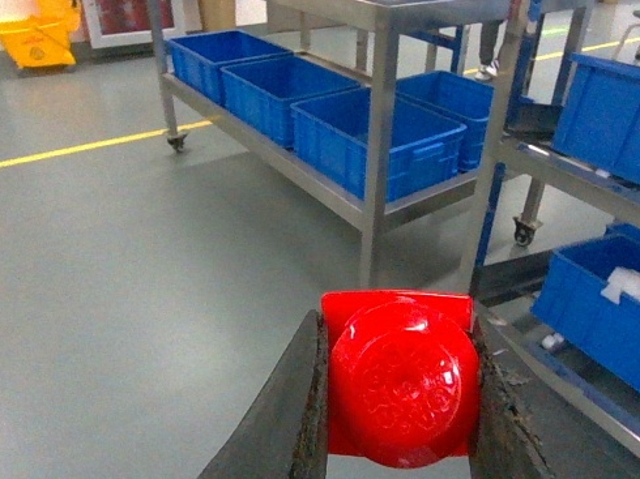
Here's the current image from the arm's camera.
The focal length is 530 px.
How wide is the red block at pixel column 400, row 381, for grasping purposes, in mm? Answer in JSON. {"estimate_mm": 24}
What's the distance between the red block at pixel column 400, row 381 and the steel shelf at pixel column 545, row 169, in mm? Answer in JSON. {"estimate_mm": 960}
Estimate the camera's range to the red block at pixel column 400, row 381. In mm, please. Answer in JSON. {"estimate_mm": 84}
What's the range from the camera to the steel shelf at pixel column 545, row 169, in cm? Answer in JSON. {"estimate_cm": 96.4}
